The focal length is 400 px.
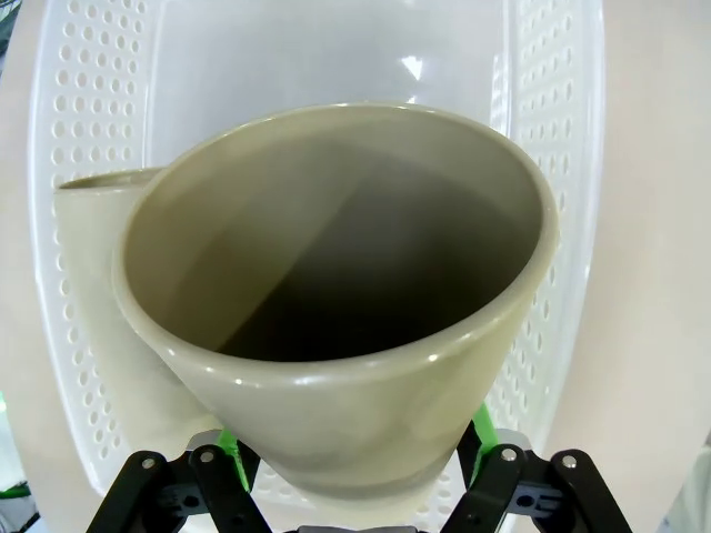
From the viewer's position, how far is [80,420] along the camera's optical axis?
0.523 ft

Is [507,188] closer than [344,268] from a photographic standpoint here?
Yes

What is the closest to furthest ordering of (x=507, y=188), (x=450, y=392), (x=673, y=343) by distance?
1. (x=450, y=392)
2. (x=507, y=188)
3. (x=673, y=343)

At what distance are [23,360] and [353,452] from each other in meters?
0.331

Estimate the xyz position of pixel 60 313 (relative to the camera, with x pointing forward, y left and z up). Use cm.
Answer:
(14.8, 13.5, -1.6)

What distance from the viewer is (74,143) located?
14.6 cm

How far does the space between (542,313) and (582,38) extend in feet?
0.310

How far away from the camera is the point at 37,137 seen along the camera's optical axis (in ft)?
0.404

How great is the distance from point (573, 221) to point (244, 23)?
0.189 meters

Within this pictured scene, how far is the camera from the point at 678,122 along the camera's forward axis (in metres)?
0.161

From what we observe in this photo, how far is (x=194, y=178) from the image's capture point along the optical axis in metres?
0.091

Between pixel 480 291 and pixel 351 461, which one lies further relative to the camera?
pixel 480 291

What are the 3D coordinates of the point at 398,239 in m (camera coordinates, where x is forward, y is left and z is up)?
(0.118, -0.012, 0.012)

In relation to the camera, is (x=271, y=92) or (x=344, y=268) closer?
(x=344, y=268)

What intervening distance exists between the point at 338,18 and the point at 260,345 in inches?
6.45

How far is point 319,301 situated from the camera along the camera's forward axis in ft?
0.446

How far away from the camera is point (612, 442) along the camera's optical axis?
199 mm

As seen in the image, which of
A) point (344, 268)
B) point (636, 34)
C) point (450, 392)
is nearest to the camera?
point (450, 392)

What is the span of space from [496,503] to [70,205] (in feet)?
0.472

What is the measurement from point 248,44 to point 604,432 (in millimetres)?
300

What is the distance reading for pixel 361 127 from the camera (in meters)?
0.099

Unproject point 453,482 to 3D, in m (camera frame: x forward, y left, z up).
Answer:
(0.212, -0.057, -0.120)

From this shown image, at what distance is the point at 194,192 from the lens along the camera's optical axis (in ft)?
0.303
